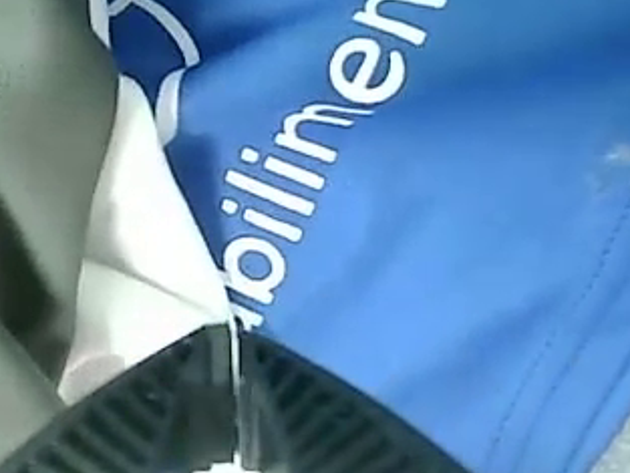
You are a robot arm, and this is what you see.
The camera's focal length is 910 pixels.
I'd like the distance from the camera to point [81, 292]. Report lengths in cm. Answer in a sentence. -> From the viewpoint of this photo, point [81, 292] is 17.5 centimeters away.
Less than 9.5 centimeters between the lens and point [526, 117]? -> No
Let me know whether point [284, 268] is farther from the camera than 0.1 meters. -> Yes
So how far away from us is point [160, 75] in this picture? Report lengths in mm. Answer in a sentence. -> The distance from the camera to point [160, 75] is 171 millimeters.
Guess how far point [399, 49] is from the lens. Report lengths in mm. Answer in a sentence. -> The depth of point [399, 49] is 161 millimeters.
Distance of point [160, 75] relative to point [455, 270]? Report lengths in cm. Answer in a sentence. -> Measured point to point, point [455, 270] and point [160, 75] are 7.1 centimeters apart.
